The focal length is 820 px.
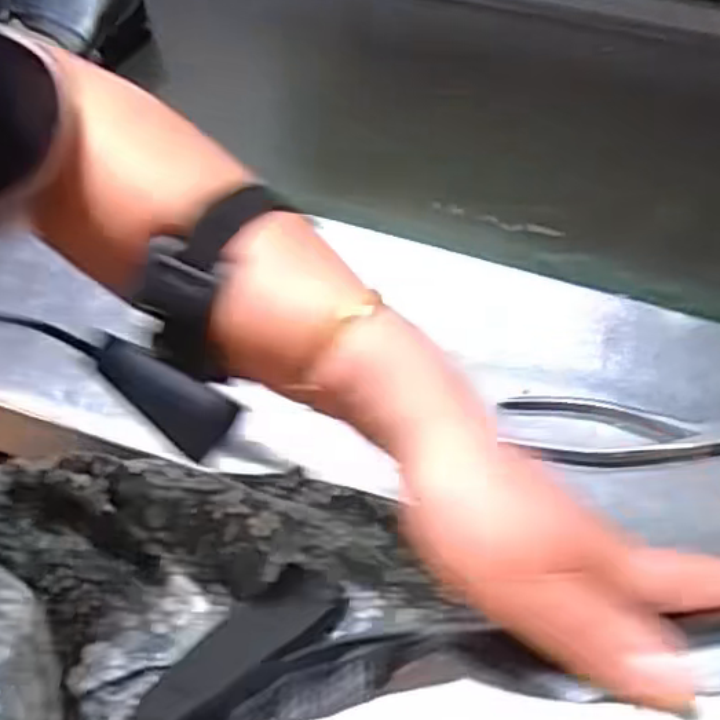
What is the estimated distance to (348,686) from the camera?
312 millimetres

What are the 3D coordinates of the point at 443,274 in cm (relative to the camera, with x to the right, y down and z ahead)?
(6.6, -6.7, 62.5)

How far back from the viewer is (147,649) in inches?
14.58

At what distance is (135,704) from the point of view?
1.171 feet

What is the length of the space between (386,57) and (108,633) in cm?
67.9

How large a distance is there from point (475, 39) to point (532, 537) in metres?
0.73

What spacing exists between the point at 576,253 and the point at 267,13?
481 mm

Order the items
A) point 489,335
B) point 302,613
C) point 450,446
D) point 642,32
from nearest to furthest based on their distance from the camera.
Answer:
point 450,446
point 302,613
point 489,335
point 642,32

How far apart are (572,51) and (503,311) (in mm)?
396

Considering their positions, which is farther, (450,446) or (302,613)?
(302,613)

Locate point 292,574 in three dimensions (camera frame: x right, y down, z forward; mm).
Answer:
(-29, 97, 410)

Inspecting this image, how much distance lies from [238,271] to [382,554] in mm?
181

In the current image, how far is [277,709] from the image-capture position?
0.33 metres

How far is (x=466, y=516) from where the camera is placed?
28.1 cm

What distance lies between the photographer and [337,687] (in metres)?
0.31

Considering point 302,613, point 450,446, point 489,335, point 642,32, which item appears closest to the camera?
point 450,446

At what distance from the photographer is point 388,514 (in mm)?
461

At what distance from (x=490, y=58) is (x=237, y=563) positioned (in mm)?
646

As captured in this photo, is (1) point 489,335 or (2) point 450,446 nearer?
(2) point 450,446

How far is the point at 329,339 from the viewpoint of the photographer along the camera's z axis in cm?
30.7

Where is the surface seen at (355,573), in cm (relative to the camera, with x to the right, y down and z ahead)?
(0.0, 9.8, 41.6)

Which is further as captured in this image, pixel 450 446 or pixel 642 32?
pixel 642 32

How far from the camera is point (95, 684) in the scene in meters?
0.35
